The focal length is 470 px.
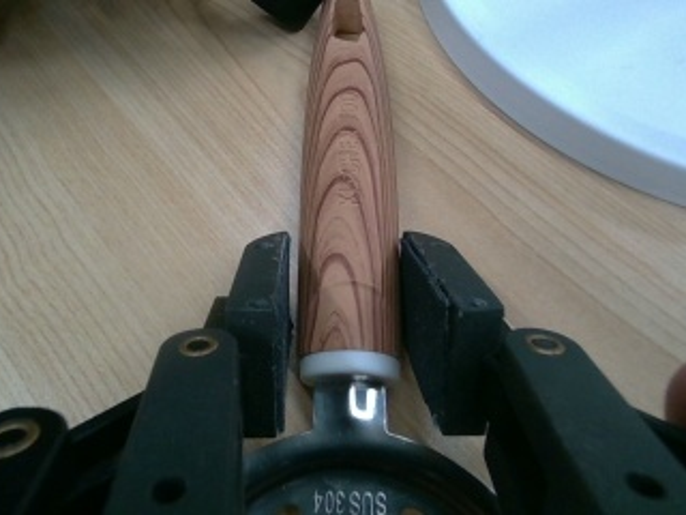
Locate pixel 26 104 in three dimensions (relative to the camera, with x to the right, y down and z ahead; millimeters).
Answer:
(-99, -48, 140)

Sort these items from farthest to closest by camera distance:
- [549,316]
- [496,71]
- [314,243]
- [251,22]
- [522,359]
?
[251,22] > [496,71] > [549,316] > [314,243] > [522,359]

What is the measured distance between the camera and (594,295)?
0.377 ft

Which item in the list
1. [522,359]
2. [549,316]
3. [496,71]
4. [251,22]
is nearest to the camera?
[522,359]

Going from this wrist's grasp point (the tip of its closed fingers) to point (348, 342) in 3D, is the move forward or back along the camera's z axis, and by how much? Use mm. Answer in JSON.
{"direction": "back", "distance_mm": 30}

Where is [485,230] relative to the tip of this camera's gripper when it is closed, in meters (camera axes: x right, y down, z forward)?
(0.034, -0.013, 0.010)

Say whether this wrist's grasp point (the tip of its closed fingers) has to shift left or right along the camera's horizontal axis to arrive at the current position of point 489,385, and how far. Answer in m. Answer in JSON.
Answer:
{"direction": "right", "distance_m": 0.020}

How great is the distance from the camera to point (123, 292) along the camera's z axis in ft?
0.372

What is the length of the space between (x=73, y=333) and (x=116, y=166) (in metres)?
0.049

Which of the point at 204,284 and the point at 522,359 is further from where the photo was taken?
the point at 204,284

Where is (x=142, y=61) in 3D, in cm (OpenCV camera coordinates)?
(-6.5, -6.4, 14.8)

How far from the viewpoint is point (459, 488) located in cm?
7.3

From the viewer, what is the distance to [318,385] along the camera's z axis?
84 mm

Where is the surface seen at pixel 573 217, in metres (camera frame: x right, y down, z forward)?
(0.060, -0.010, 0.124)

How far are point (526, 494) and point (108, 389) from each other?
88 millimetres

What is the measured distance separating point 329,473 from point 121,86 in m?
0.131

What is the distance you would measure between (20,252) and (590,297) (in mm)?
145

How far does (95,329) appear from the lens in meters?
0.109

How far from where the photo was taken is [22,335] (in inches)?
4.27

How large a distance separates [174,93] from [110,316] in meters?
0.073

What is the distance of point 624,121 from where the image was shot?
0.408ft

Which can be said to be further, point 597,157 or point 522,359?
point 597,157

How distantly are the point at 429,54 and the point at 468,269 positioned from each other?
0.313 feet

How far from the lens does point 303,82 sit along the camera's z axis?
14.4 centimetres

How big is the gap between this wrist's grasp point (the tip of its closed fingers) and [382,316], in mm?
27

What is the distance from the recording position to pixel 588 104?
0.415 feet
